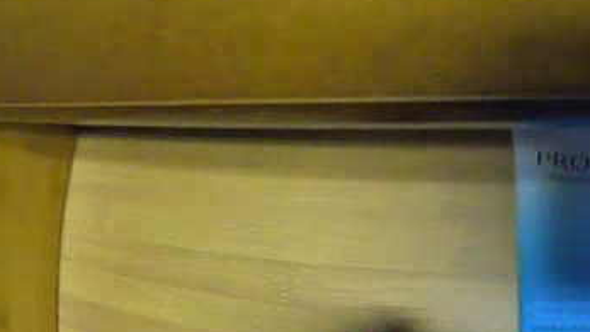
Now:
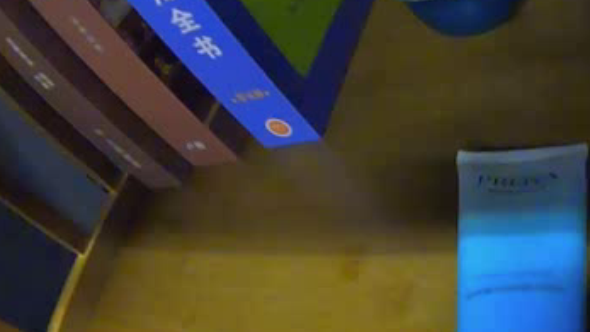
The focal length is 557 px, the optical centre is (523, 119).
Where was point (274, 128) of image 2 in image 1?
out of view
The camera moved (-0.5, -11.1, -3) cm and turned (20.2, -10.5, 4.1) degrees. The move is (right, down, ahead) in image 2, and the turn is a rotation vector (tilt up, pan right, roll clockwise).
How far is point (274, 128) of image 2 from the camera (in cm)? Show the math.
Match in image 1: out of view, so can't triangulate
Depth by eye: about 25.3 cm
